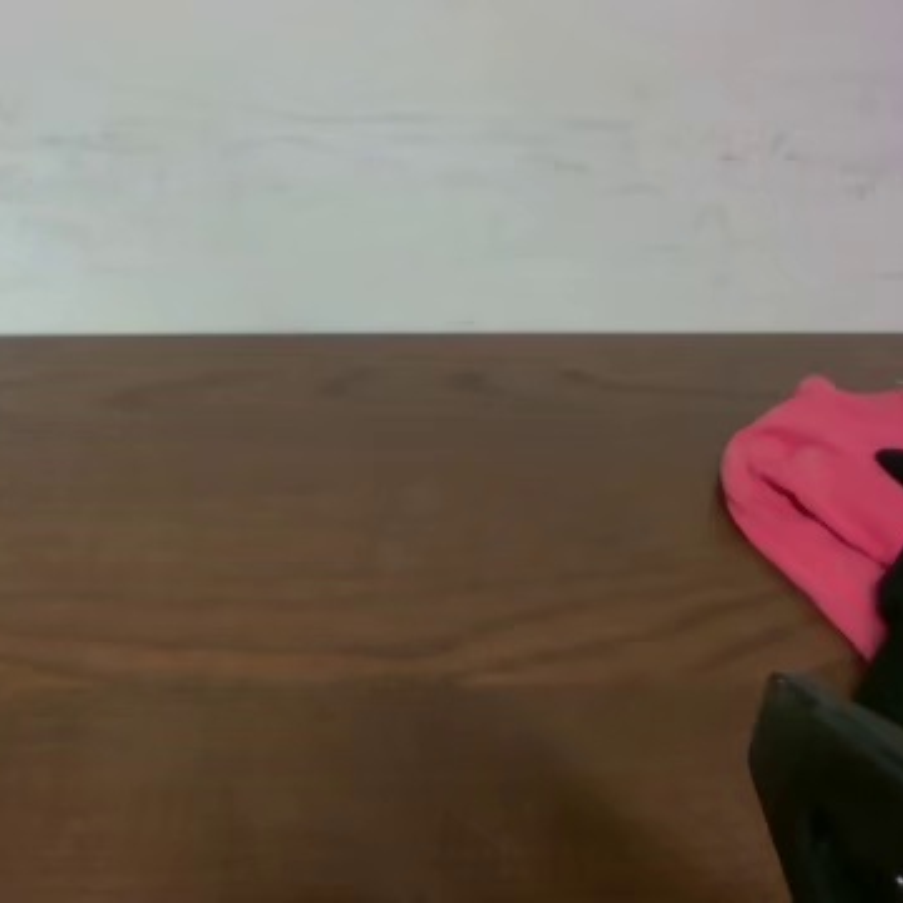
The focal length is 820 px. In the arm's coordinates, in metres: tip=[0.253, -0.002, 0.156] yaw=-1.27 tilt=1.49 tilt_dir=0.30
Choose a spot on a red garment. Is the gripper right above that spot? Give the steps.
Red garment: pixel (823, 512)
Spot straight below the gripper: below the picture
Gap right in the picture ≈ 0.233 m
Gap up in the picture ≈ 0.273 m
Picture right, in the arm's axes = (cos(yaw), sin(yaw)) = (cos(-1.27), sin(-1.27)) = (0.296, -0.955)
Picture up, in the arm's axes = (-sin(yaw), cos(yaw)) = (0.955, 0.296)
Move = gap right * picture right + gap up * picture up = 0.233 * (0.296, -0.955) + 0.273 * (0.955, 0.296) = (0.330, -0.142) m
New position = tip + move = (0.253, -0.002) + (0.330, -0.142) = (0.583, -0.144) m
Distance to move = sqrt(0.330^2 + (-0.142)^2) = 0.359 m
Lined up (within 0.02 m)? 0.359 >= 0.02, so no
